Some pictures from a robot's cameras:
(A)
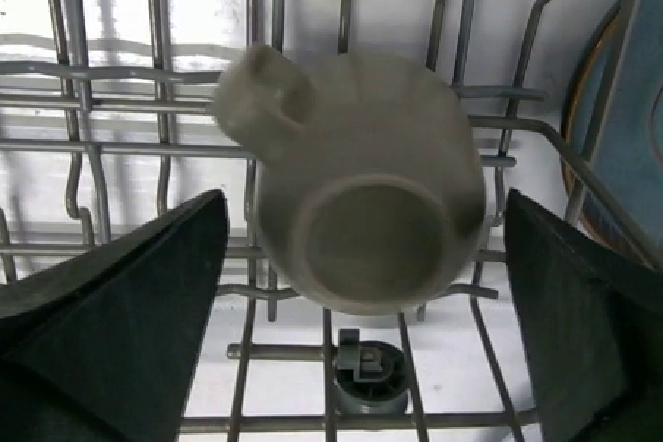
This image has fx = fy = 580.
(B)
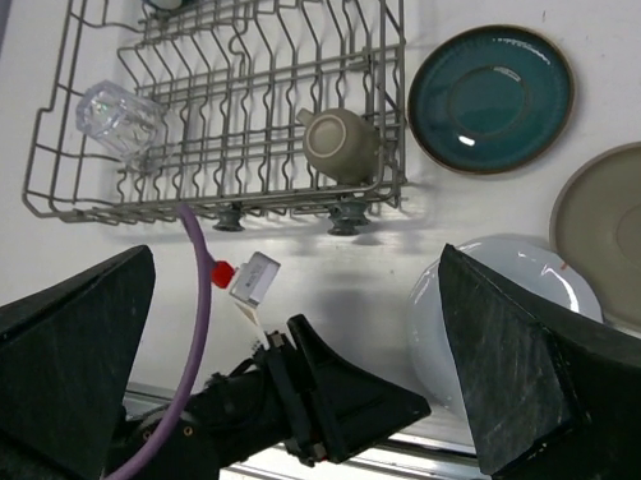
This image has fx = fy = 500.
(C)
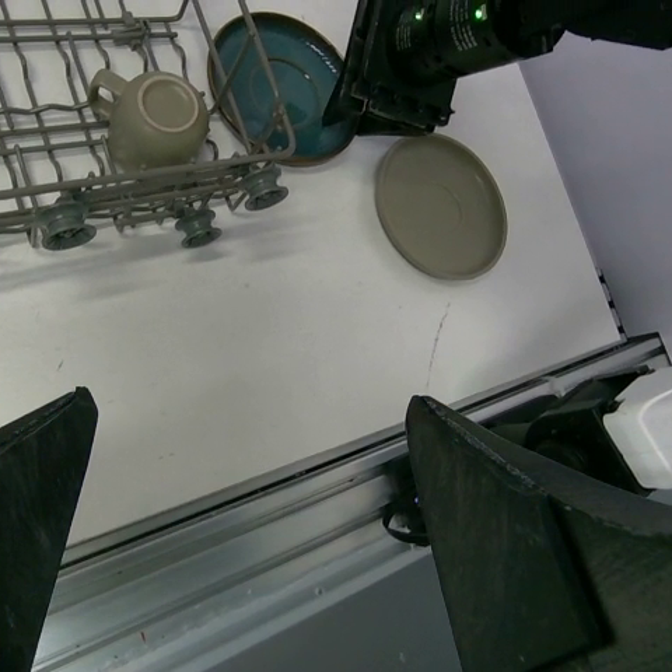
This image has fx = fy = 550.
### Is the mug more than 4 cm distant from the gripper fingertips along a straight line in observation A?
No

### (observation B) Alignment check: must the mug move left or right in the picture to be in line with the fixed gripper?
Left

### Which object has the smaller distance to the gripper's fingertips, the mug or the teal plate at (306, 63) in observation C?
The mug

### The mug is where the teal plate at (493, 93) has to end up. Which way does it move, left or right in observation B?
Left

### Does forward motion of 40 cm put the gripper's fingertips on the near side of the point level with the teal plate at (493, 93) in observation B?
No

